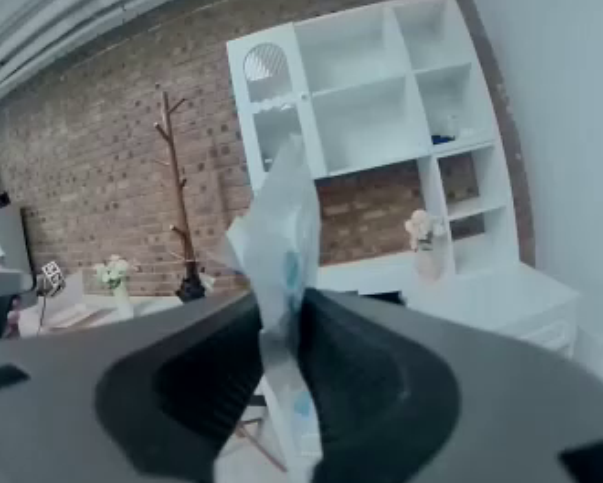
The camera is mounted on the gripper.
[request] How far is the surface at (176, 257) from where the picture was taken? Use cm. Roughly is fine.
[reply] 155 cm
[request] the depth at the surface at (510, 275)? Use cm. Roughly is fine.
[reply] 96 cm
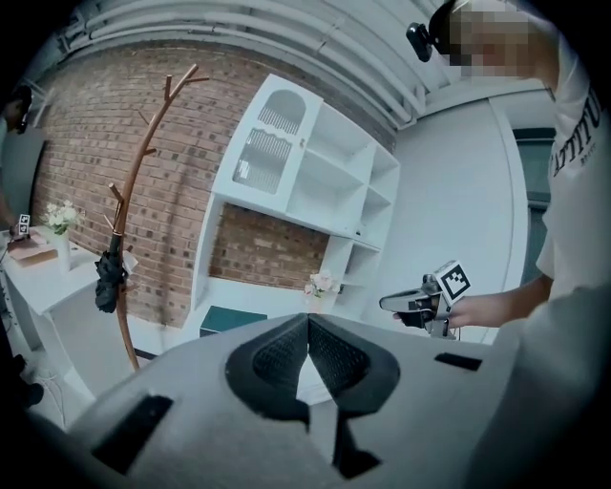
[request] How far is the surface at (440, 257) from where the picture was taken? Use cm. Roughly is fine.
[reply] 77 cm
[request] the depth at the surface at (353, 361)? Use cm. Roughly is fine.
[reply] 6 cm
